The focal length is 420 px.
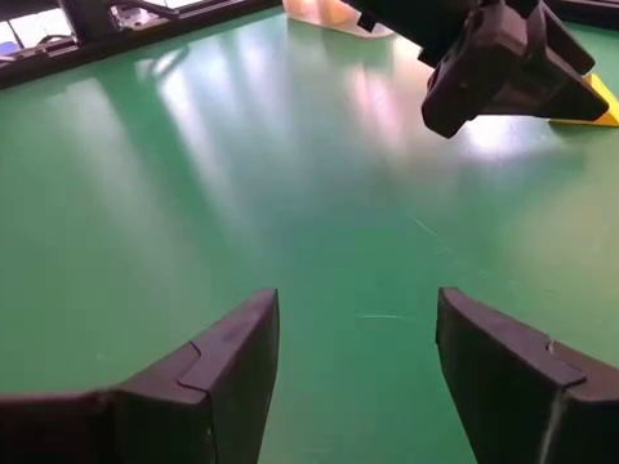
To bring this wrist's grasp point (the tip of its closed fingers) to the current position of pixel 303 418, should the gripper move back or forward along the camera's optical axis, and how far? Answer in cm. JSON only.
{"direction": "forward", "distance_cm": 4.2}

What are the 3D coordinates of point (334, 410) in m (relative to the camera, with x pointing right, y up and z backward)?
(0.009, -0.065, -0.151)

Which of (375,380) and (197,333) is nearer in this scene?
(375,380)

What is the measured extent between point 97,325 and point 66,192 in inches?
5.27

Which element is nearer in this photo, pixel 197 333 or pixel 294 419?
pixel 294 419

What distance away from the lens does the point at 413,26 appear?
0.23 metres

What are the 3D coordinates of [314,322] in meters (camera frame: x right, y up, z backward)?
(0.002, -0.039, -0.181)

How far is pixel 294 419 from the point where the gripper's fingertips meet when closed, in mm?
67

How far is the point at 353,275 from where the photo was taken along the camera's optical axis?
0.20 metres

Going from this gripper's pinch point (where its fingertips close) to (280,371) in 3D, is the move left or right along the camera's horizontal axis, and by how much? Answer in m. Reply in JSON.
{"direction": "left", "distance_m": 0.026}

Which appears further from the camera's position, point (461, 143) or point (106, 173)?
point (106, 173)

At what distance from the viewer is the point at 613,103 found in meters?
0.25

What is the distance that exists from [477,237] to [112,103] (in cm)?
35.3

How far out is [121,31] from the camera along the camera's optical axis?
1.687 ft

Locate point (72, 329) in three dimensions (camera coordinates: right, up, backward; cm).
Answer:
(-11.0, -4.5, -19.8)

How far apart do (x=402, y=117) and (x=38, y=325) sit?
0.832 ft

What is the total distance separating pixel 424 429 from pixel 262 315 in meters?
0.09

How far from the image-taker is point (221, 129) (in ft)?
1.07

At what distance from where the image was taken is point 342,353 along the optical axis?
16.8cm

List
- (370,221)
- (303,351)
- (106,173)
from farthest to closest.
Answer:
(106,173) > (370,221) > (303,351)

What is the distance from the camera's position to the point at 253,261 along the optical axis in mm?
214

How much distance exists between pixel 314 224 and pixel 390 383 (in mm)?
98

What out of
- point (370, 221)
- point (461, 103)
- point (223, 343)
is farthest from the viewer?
point (370, 221)

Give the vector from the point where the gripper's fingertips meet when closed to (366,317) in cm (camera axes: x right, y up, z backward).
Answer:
(1.0, -1.8, -7.0)

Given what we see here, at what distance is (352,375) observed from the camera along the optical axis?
16.0 centimetres

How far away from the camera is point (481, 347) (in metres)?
0.08

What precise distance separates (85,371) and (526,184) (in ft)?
0.77
